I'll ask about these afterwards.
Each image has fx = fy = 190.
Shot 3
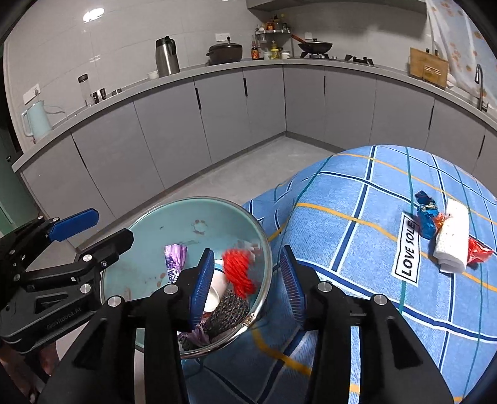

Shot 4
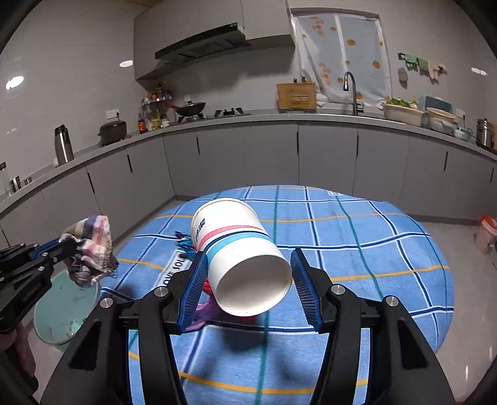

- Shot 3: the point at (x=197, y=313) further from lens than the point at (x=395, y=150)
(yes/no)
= No.
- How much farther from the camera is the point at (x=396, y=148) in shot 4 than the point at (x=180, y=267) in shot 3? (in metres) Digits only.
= 0.75
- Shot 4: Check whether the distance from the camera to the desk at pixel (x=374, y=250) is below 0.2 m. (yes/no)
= No.
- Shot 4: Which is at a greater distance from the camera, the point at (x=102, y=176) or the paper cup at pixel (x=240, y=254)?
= point at (x=102, y=176)
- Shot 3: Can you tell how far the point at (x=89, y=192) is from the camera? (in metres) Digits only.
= 0.85
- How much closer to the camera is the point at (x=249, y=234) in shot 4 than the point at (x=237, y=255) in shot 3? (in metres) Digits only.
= 0.16
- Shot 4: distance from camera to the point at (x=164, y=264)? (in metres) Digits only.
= 0.30
